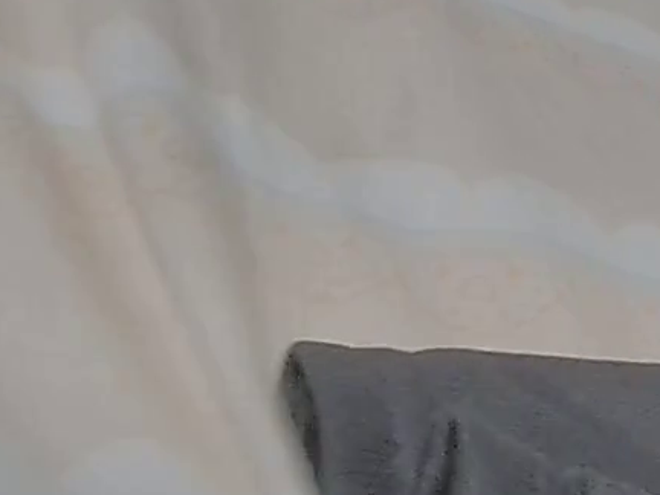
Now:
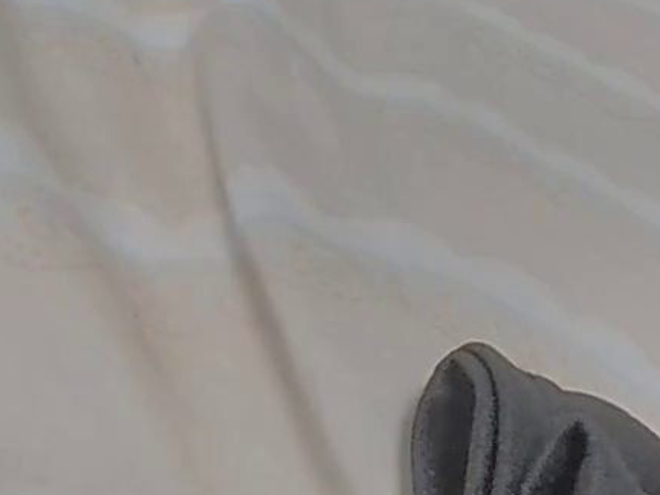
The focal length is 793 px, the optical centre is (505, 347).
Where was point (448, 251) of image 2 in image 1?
[343, 52]
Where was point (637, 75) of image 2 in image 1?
out of view
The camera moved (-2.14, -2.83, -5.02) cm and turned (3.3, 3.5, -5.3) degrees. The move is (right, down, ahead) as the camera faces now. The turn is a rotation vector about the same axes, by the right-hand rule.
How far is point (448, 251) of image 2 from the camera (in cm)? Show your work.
Same point in image 1: (343, 52)
Lens distortion: too large to triangulate
Depth ≈ 20.1 cm
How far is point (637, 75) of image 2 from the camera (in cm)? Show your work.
Same point in image 1: out of view, so can't triangulate
Depth ≈ 30.4 cm
